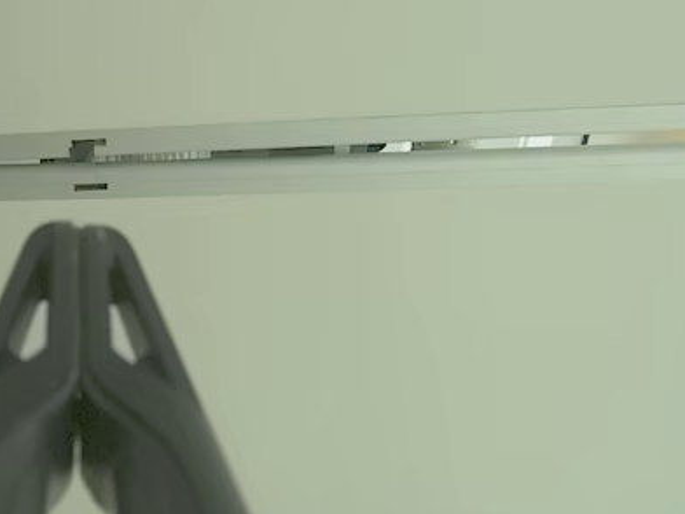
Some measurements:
Input: Tell me the distance from the viewpoint to pixel (x=380, y=483). Report lengths in cm.
Output: Somewhere near 99.9 cm.
Input: What's the depth of pixel (x=332, y=249) in this frame, in cm?
Output: The camera is 85.9 cm from pixel (x=332, y=249).
Input: Guess how far pixel (x=256, y=238) is from the lens. Report lengths in cm.
Output: I'd say 83.6 cm.
Input: please estimate depth for pixel (x=334, y=429)
Report lengths in cm.
Output: Looks like 95.7 cm.
Input: how far between pixel (x=332, y=0) and pixel (x=448, y=434)
Report lengths in cm.
Output: I'd say 48.7 cm.
